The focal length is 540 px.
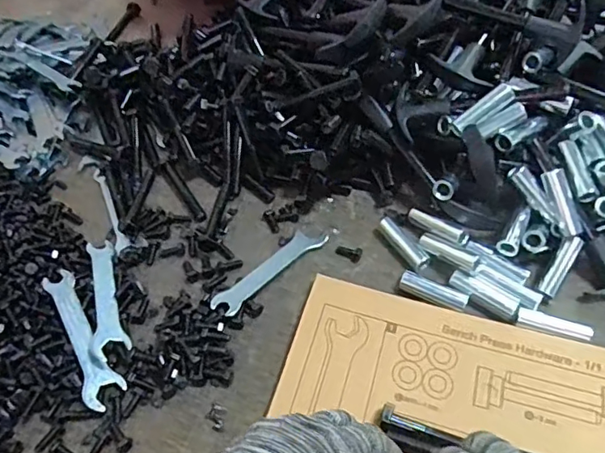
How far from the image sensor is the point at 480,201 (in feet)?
1.392

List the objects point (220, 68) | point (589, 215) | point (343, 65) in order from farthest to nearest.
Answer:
point (220, 68) > point (343, 65) > point (589, 215)

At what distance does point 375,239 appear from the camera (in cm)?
44.1

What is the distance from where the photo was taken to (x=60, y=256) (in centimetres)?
43.0

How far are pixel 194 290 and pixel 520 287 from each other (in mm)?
245

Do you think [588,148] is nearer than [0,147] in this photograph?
Yes

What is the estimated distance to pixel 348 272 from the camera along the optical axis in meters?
0.423

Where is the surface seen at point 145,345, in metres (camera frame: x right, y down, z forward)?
(-0.112, 0.085, 0.382)

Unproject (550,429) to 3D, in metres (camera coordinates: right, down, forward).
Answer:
(0.156, 0.127, 0.337)

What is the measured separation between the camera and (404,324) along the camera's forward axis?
1.259 ft

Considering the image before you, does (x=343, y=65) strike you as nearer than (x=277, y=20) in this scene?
Yes

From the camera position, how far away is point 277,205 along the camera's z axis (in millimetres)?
469

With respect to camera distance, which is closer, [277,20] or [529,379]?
[529,379]

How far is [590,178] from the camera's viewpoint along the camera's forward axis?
40.6 centimetres

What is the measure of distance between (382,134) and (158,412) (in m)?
0.274

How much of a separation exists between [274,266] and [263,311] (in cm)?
3.7

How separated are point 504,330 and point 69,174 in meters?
0.401

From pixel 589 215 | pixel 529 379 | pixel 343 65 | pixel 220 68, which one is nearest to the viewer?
pixel 529 379

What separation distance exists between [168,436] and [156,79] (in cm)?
33.5

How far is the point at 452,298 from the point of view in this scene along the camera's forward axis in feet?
1.293

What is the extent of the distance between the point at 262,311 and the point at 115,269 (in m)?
0.122

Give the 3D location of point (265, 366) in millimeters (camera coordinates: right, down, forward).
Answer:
(-26, 99, 378)

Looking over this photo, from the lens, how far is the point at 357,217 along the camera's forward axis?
457 millimetres
